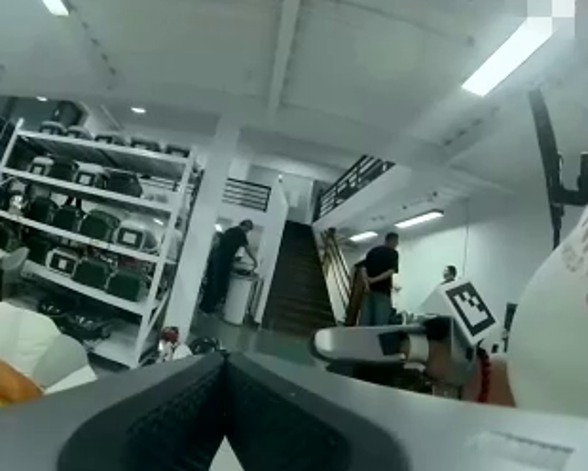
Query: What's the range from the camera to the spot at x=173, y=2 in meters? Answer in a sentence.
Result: Its depth is about 1.63 m.
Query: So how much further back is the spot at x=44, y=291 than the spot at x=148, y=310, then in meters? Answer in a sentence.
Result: The spot at x=44, y=291 sits 0.42 m further back.
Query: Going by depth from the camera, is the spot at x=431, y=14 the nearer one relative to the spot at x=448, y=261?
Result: Yes
